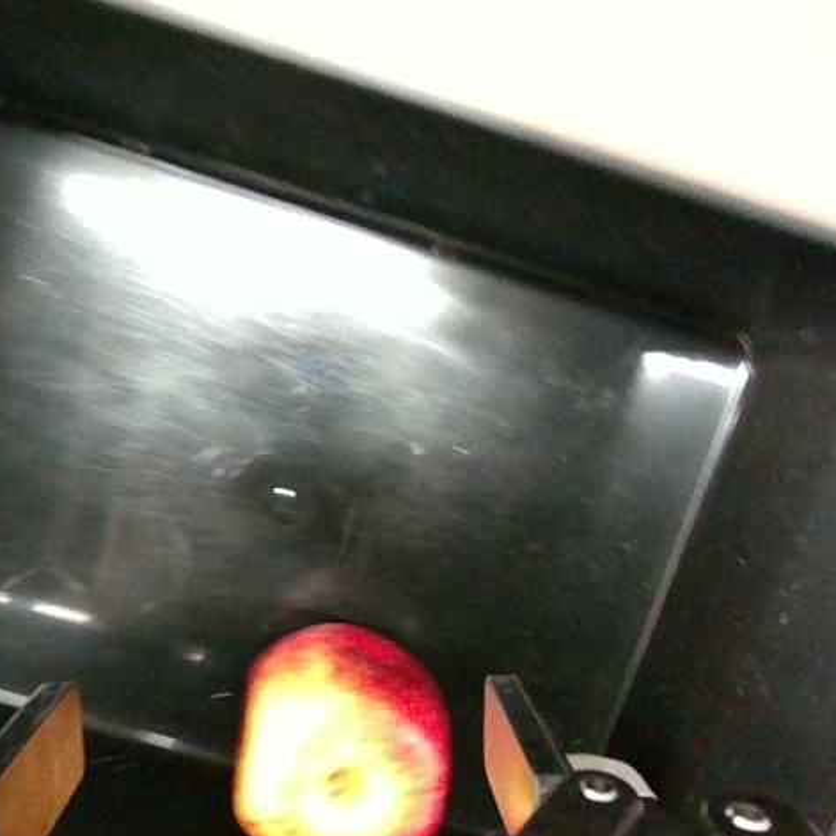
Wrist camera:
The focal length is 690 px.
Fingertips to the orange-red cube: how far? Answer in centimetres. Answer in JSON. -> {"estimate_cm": null}
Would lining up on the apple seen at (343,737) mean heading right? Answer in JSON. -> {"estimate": true}
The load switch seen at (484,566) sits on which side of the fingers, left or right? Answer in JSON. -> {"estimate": null}
